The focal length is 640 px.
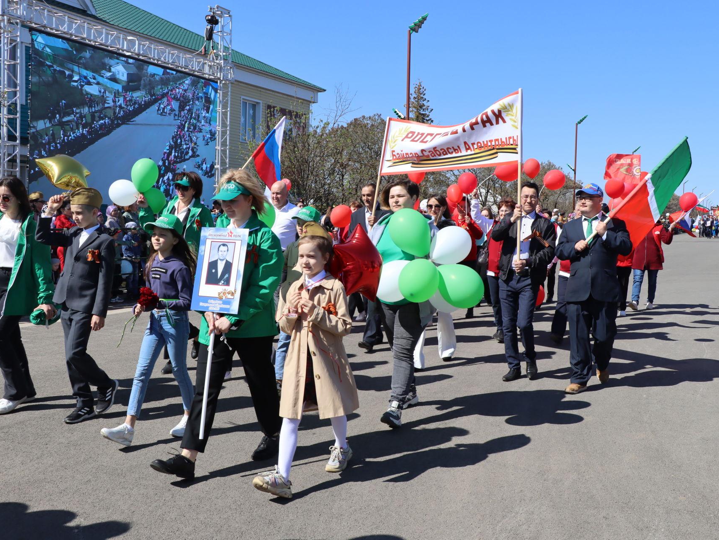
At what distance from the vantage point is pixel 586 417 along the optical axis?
5.52 m

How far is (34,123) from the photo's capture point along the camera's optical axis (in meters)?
17.1

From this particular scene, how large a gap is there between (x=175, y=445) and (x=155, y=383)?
75.3 inches

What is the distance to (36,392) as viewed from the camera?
5954 mm

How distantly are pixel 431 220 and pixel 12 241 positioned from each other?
144 inches

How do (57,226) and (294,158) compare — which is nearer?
(57,226)

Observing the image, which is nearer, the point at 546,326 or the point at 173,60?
the point at 546,326

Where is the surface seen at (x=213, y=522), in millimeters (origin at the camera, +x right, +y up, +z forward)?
(-795, -1377, 3484)

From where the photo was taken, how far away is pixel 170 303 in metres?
4.71

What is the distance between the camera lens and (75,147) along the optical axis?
1836 centimetres

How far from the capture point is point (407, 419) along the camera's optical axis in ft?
17.9

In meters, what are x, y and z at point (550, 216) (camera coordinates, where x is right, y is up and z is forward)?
(4.93, 1.37, 16.42)

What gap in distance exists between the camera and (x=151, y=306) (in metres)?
4.81

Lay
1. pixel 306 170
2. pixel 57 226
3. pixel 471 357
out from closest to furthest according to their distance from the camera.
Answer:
1. pixel 471 357
2. pixel 57 226
3. pixel 306 170

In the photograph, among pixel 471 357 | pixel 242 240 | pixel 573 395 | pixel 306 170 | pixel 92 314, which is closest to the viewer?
pixel 242 240

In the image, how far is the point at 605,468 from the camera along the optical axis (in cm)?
432

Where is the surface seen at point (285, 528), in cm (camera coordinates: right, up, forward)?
(-40, -139, 344)

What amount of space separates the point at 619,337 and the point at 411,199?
5340 mm

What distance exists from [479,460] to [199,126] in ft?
66.0

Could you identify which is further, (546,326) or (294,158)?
(294,158)

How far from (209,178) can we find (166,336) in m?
18.9

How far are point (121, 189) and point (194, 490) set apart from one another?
5.04 metres

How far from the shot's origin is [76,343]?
201 inches
